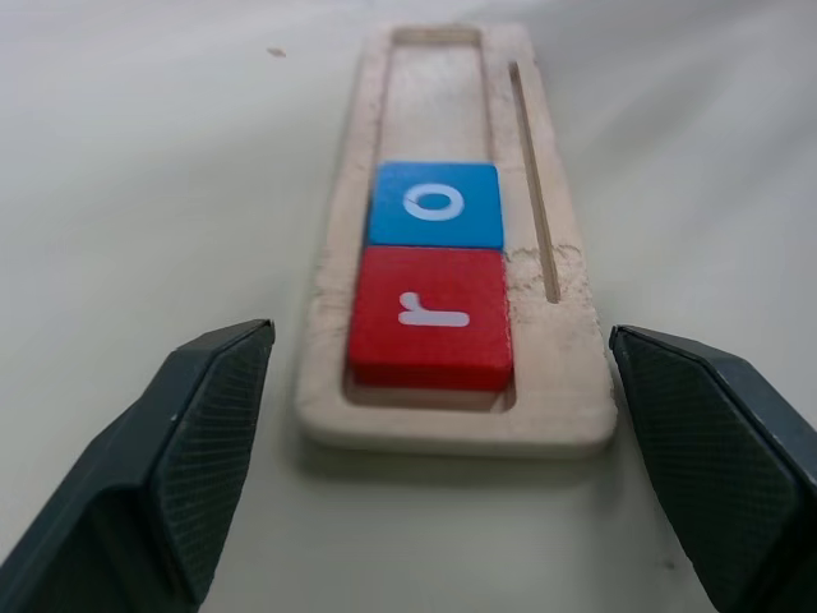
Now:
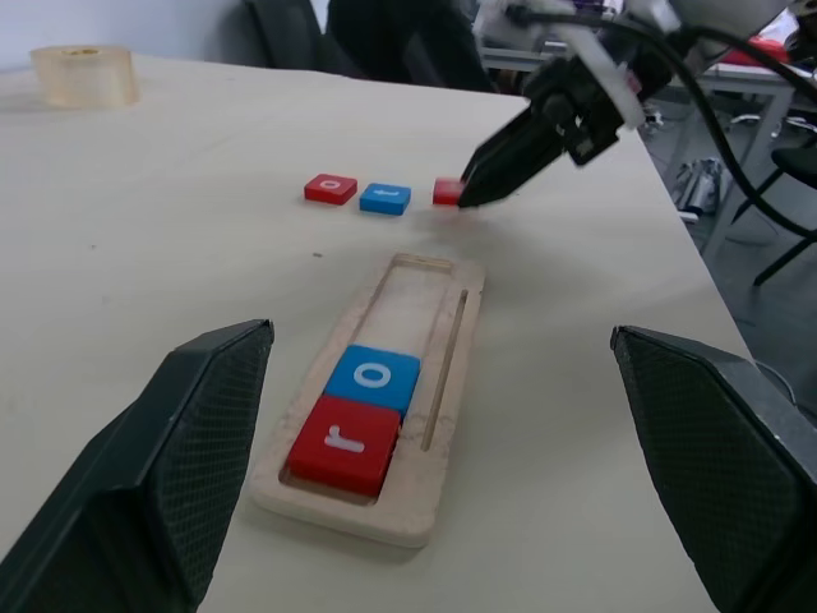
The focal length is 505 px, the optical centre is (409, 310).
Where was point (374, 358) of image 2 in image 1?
[424, 176]
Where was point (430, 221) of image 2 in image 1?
out of view
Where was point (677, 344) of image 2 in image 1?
on the gripper
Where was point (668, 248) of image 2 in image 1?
out of view
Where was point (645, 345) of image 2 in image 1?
on the gripper
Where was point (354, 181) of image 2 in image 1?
out of view
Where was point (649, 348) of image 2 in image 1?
on the gripper
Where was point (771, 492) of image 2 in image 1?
on the gripper
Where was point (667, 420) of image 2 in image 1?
on the gripper
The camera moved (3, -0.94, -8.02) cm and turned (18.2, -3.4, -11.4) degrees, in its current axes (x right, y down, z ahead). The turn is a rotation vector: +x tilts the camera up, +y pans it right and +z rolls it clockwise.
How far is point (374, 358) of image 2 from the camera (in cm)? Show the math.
Match in image 1: (424, 176)
Lens distortion: small
Corrected for the turn = (424, 176) rotated by (-18.2, 3.4, 11.4) degrees = (463, 347)
Disparity in x = 463 - 374 = 89 px
Pixels from centre = 463 - 409 = 54 px
Depth = (focal length × move right - pixels from centre × move ahead) / disparity = (505 × 3 - 54 × (-8.02)) / 89 = (1515 - (-433.08)) / 89 = 1948.08 / 89 = 21.9 cm
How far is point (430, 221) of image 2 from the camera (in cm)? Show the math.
Match in image 1: out of view, so can't triangulate
Depth by eye ≈ 36.0 cm
